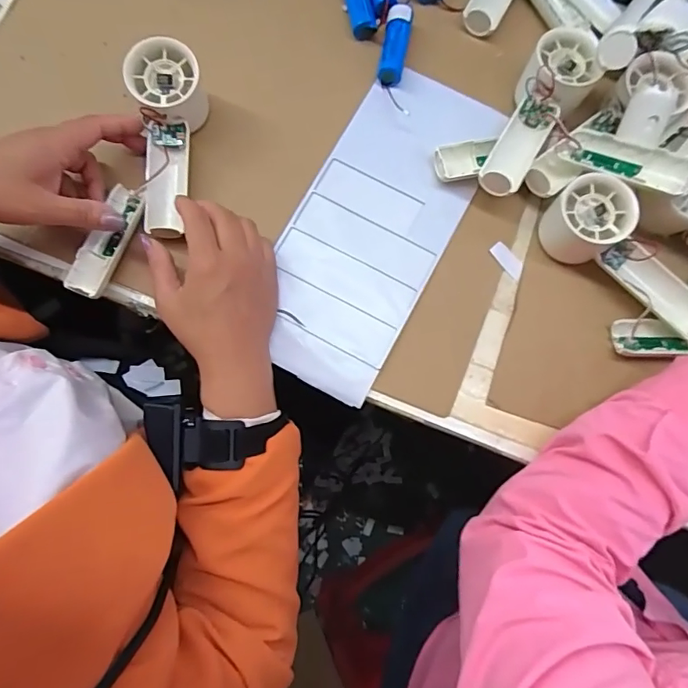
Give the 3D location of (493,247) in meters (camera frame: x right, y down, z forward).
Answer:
(0.128, -0.083, 0.419)

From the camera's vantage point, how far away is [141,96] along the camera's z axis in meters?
0.39

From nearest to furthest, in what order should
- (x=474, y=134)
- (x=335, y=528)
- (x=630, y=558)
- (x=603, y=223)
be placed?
(x=630, y=558) < (x=603, y=223) < (x=474, y=134) < (x=335, y=528)

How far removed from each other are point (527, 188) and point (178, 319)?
12.28 inches

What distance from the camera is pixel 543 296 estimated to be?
0.41 m

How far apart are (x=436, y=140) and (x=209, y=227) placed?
21.6 centimetres

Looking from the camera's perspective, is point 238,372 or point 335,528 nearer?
point 238,372

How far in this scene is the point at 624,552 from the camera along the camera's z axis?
1.053 feet

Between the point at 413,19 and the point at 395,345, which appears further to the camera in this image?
the point at 413,19

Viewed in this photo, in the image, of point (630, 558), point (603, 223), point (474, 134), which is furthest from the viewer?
point (474, 134)

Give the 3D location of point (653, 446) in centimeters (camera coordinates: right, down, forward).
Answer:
(19.7, 6.6, 31.3)

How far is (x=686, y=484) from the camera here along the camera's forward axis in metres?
0.32

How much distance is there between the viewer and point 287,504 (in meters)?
0.36

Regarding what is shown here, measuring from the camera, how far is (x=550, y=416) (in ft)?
1.29

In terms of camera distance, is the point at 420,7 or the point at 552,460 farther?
the point at 420,7

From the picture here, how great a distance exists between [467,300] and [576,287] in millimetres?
96

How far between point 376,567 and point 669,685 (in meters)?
0.66

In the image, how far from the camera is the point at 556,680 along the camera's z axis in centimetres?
24.2

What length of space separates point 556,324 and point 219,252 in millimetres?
279

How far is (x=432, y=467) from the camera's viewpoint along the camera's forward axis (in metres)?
1.08

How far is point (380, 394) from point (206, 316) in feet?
0.49

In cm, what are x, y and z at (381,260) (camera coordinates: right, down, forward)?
(3.2, -7.1, 41.5)

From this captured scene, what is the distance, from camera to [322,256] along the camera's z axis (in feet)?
1.36
